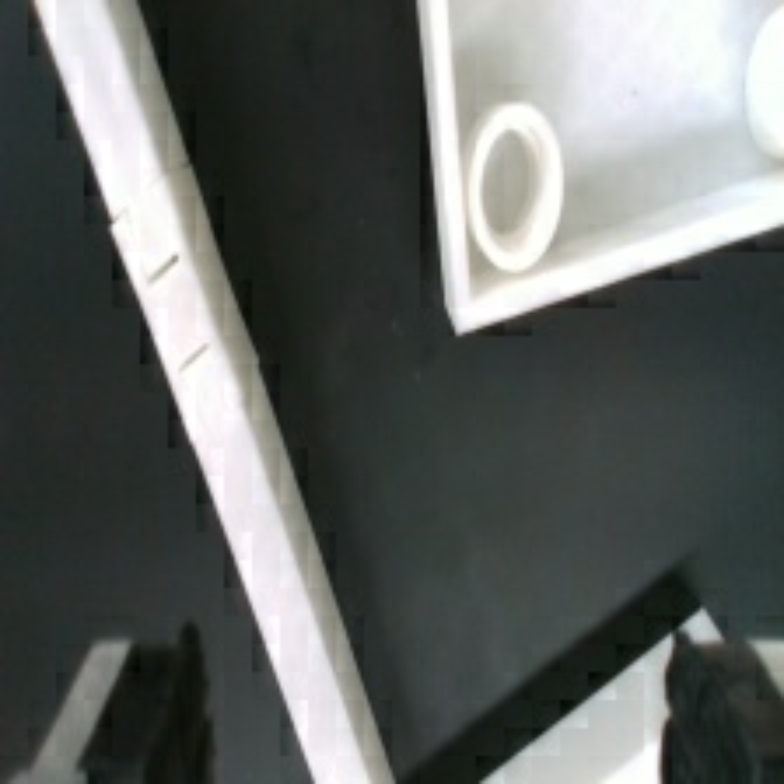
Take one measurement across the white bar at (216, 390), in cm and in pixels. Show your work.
Actual span ~ 3.2 cm
Edges: (177, 404), (260, 376)
Apparent span = sqrt((260 - 177)**2 + (404 - 376)**2) = 88 px
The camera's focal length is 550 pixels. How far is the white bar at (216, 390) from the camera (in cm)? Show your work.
Depth = focal length * actual span / apparent span = 550 * 3.2 / 88 = 20.0 cm
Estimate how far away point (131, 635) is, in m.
0.244
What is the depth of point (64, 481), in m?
0.232
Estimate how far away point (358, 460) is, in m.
0.236
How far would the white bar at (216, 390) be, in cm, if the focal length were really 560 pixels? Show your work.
Depth = focal length * actual span / apparent span = 560 * 3.2 / 88 = 20.4 cm
